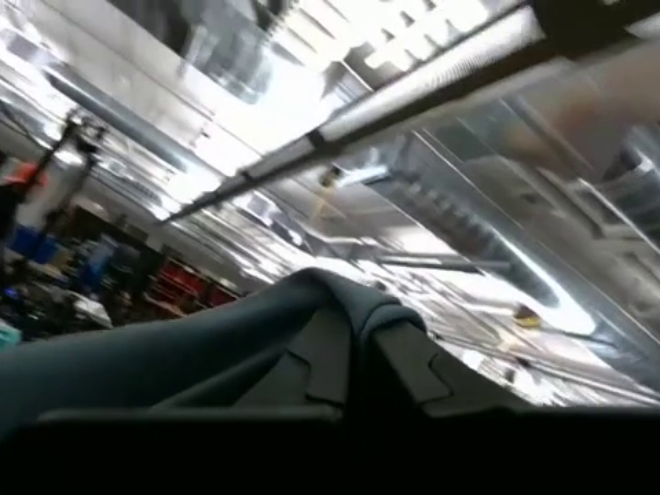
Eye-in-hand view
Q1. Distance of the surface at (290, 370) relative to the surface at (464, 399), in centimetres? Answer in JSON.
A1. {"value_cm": 2.5}

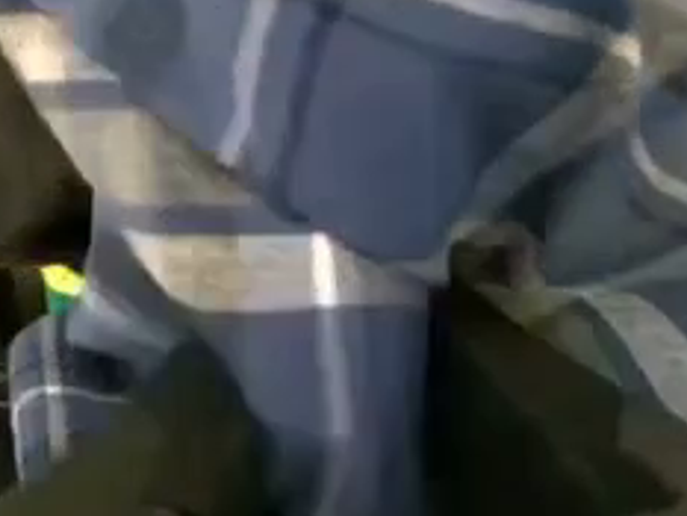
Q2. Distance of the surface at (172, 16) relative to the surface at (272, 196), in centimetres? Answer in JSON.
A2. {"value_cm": 1.8}

